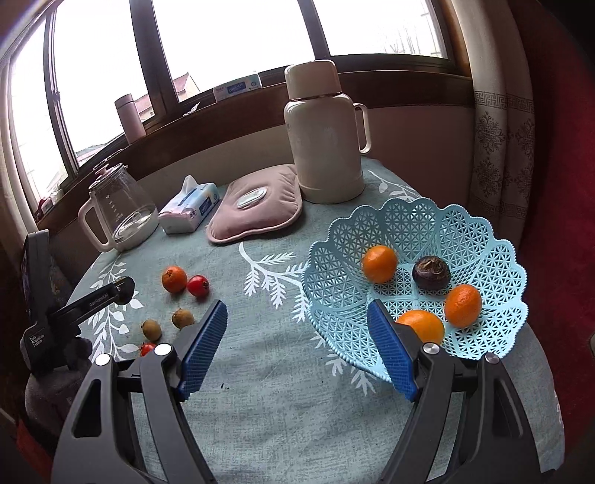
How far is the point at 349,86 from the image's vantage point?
49.9cm

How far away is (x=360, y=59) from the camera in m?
0.529

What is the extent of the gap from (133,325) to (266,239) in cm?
24.5

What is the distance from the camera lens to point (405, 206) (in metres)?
0.252

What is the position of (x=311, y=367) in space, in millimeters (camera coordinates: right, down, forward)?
(15, 109, 183)

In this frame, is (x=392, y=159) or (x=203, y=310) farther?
(x=392, y=159)

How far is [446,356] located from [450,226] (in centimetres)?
21.5

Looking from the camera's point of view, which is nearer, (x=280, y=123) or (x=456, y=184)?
(x=280, y=123)

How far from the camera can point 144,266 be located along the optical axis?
0.363 m

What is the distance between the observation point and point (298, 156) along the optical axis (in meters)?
0.373

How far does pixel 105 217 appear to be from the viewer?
402mm

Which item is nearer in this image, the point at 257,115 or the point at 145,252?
the point at 145,252

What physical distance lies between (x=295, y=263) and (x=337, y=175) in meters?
0.175

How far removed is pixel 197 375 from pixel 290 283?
0.642ft

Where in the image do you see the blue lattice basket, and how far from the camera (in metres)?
(428, 231), 0.243 metres

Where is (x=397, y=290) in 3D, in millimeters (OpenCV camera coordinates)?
(108, 49, 220)

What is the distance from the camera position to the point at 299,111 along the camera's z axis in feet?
1.021

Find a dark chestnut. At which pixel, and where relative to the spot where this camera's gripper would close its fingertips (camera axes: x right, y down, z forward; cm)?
(430, 273), offset (13.3, -0.7, 6.7)

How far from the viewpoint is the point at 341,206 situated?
0.369 meters
